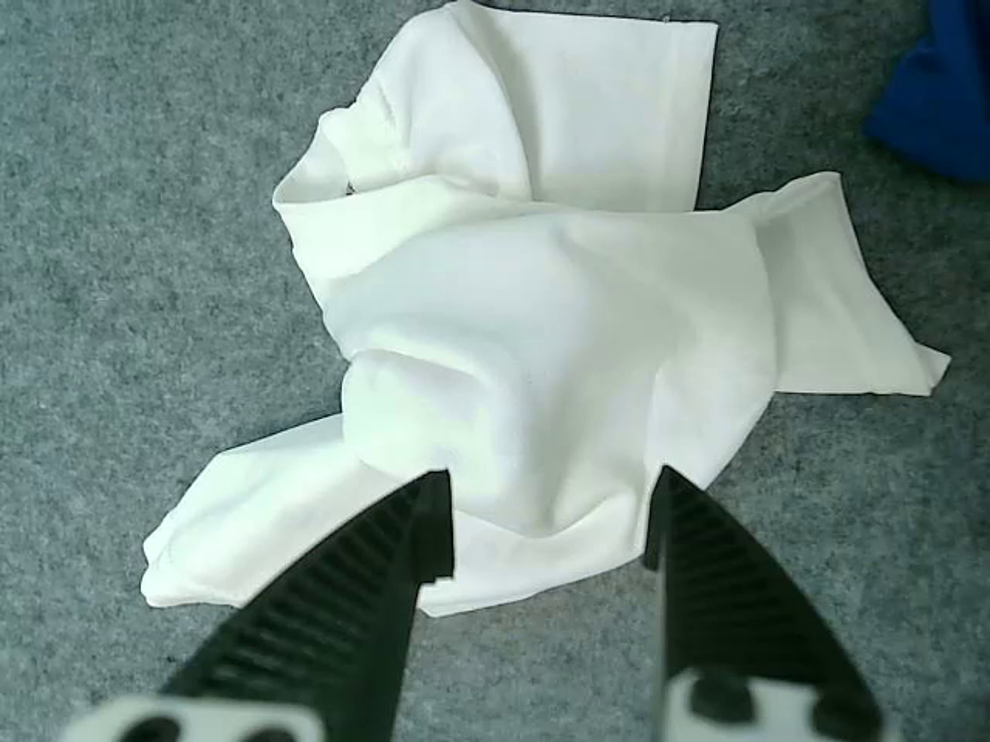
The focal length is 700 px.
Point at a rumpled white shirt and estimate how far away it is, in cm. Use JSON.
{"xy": [542, 323], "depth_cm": 19.5}
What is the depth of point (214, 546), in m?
0.24
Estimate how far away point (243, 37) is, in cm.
27.2
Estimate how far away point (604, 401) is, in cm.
21.1
